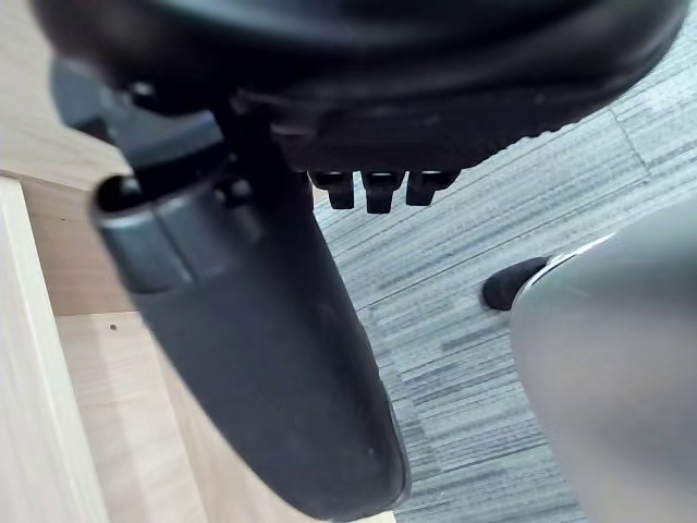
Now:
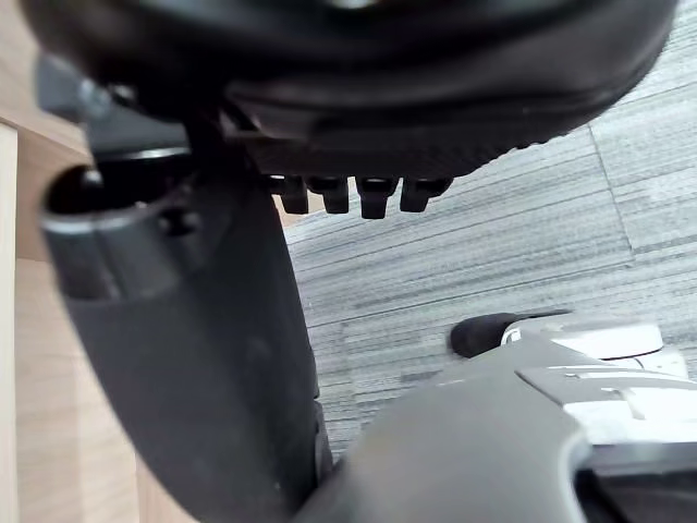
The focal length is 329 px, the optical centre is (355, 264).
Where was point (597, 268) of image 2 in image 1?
[615, 191]
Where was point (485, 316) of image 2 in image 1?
[512, 266]
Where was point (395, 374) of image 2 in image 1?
[435, 344]
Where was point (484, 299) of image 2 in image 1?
[508, 249]
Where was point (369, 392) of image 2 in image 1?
[413, 369]
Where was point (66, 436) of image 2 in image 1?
[126, 482]
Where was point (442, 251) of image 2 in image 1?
[455, 212]
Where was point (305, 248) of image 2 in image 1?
hidden
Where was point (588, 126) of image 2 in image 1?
hidden
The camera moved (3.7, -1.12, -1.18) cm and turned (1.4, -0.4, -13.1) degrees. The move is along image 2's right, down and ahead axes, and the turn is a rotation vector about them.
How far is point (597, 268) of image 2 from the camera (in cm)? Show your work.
Same point in image 1: (615, 191)
Lens distortion: small
Corrected for the turn = (615, 191) rotated by (-1.4, 0.4, 13.1) degrees = (627, 260)
Shift in x = 627 - 597 = 30 px
Pixels from centre = 627 - 355 = 272 px
Depth = (focal length · move right - pixels from centre · move ahead) / shift = (329 · 3.7 - 272 · (-1.18)) / 30 = (1217.3 - (-320.96)) / 30 = 1538.26 / 30 = 51.3 cm
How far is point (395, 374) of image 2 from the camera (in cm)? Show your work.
Same point in image 1: (435, 344)
Lens distortion: small
Corrected for the turn = (435, 344) rotated by (-1.4, 0.4, 13.1) degrees = (417, 369)
Shift in x = 417 - 395 = 22 px
Pixels from centre = 417 - 355 = 62 px
Depth = (focal length · move right - pixels from centre · move ahead) / shift = (329 · 3.7 - 62 · (-1.18)) / 22 = (1217.3 - (-73.16)) / 22 = 1290.46 / 22 = 58.7 cm
